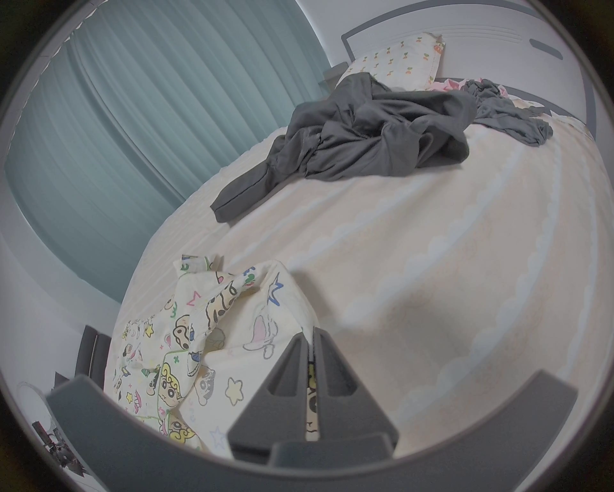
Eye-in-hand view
Input: Compute the depth of point (255, 187) in camera coordinates.
A. 0.575 meters B. 1.244 meters C. 0.266 meters
Output: C
Input: I need the actual distance from point (228, 207) to point (281, 101), not the on-screen one.
A. 1.308 meters B. 0.611 meters C. 0.285 meters
Output: A
Input: What depth does the camera see point (293, 101) at?
A. 1.105 meters B. 2.235 meters
Output: A
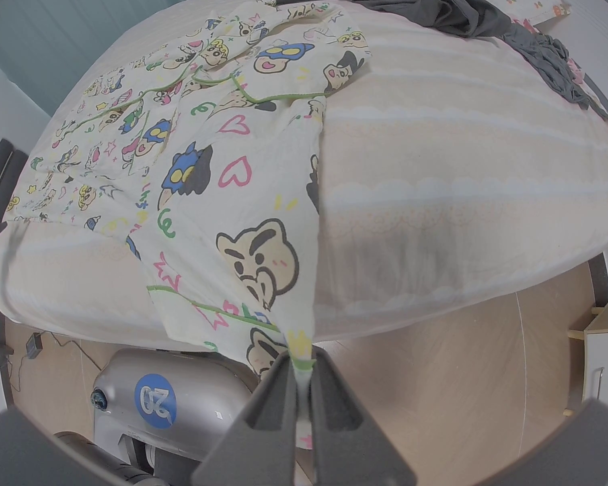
Input: Compute the depth of point (381, 373) in camera coordinates.
A. 0.231 meters B. 0.119 meters C. 0.447 meters
Output: C
Input: I need the actual distance from point (196, 206) to point (148, 209), not the on-screen one.
A. 0.050 meters B. 0.024 meters
Output: A
Input: What depth does the camera see point (397, 151) at?
A. 0.207 meters B. 0.141 meters
Output: B
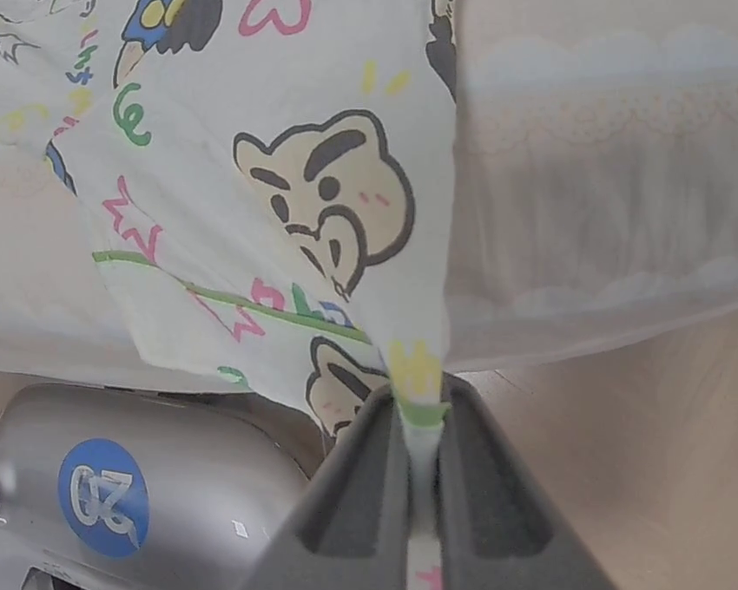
Input: Compute the depth of point (127, 96) in camera coordinates.
A. 0.124 meters B. 0.215 meters C. 0.042 meters D. 0.072 meters
Output: A
Input: I need the actual distance from point (312, 88) to point (138, 205), not the on-screen one.
A. 0.188 meters B. 0.038 meters C. 0.065 meters D. 0.111 meters
Output: C
Input: What depth does the camera see point (312, 88) at?
A. 0.022 meters B. 0.047 meters C. 0.100 meters
Output: C
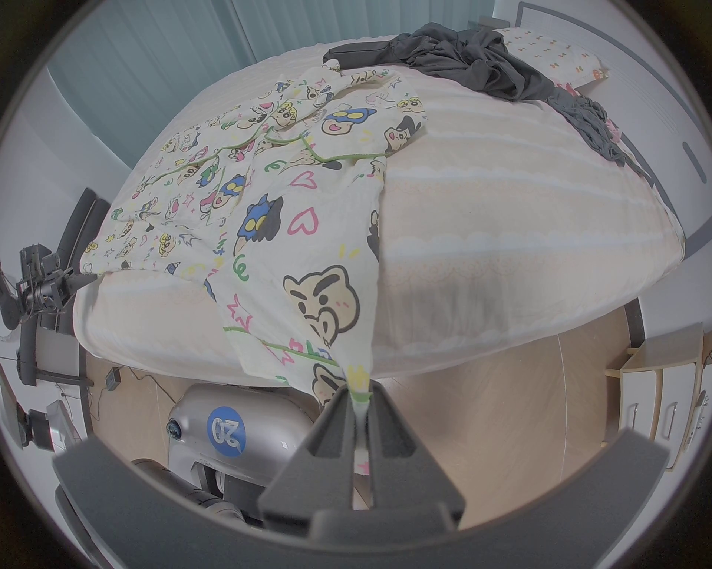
Input: Compute the depth of point (454, 415) in camera coordinates.
A. 0.702 meters B. 0.423 meters
Output: B
Input: I need the actual distance from point (272, 244) to point (230, 186), not the on-screen one.
A. 0.138 meters B. 0.286 meters
Output: A
Input: What depth does the camera see point (230, 186) at?
A. 0.179 meters B. 0.562 meters C. 0.996 meters D. 0.317 meters
Output: A
